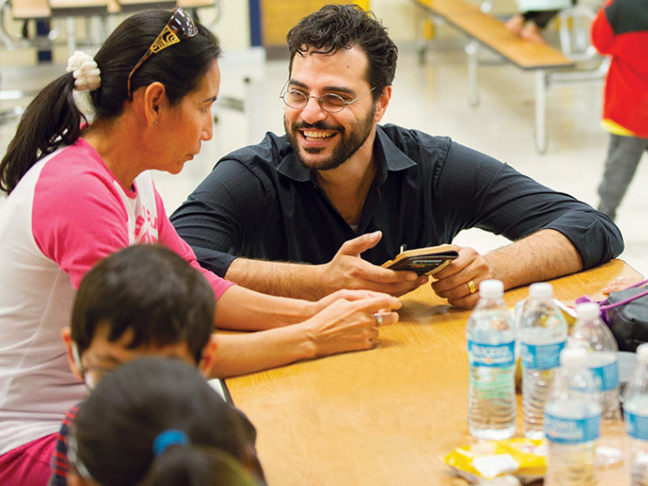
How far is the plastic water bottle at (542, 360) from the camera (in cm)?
293.5
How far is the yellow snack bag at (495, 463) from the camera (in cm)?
282.2
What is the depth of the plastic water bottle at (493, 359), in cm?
294.6
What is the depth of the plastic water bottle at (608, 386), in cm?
288.2
